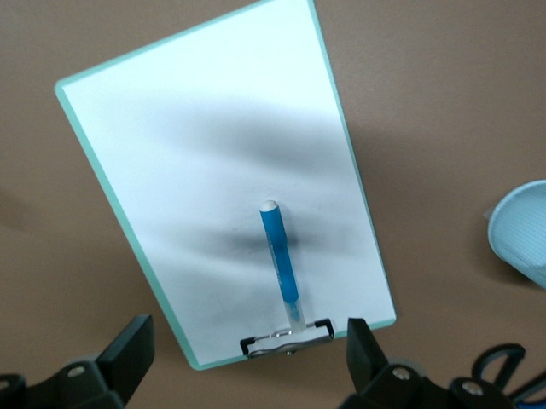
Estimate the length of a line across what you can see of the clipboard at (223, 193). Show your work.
True size: about 29.2 cm
Edge pixels: (180, 33), (263, 341)
Size in pixels = sqrt((263 - 180)^2 + (341 - 33)^2) = 319 px
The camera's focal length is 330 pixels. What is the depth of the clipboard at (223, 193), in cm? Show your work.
Distance = focal length * true size / size in pixels = 330 * 29.2 / 319 = 30.2 cm
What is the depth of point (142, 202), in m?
0.302
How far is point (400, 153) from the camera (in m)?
0.280
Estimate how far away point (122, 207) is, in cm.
30.5
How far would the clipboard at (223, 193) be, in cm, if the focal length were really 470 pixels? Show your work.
Distance = focal length * true size / size in pixels = 470 * 29.2 / 319 = 43.0 cm
